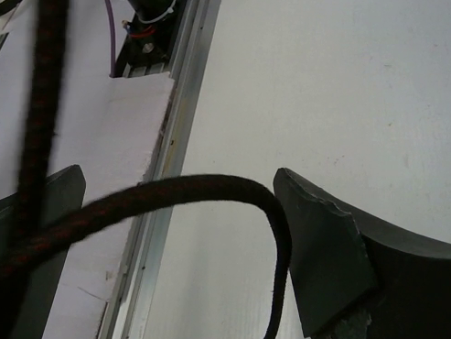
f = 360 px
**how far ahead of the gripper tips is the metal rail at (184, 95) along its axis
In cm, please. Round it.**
I'd say 25 cm.

